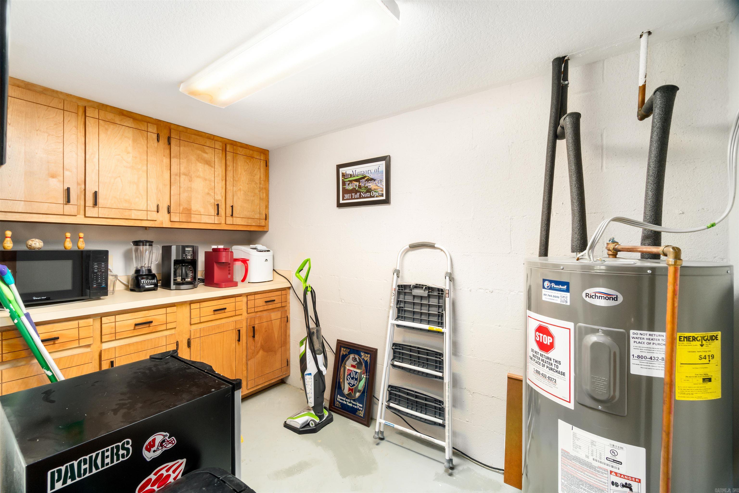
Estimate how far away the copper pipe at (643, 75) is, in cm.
131.4
